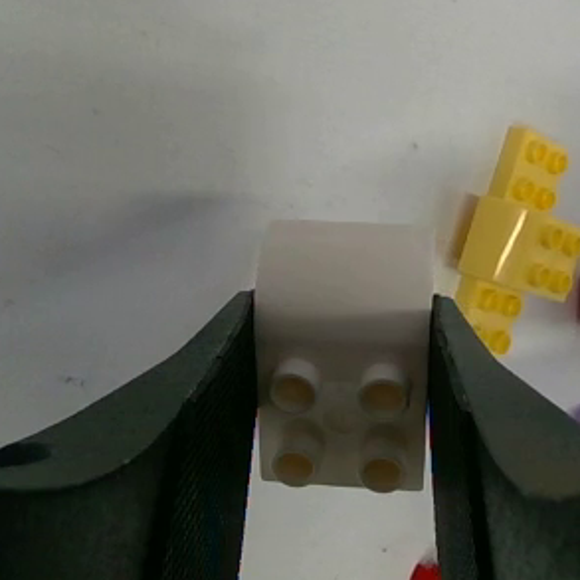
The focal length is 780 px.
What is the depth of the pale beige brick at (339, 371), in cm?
14.2
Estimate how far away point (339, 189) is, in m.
0.264
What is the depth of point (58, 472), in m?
0.068
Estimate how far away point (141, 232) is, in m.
0.220
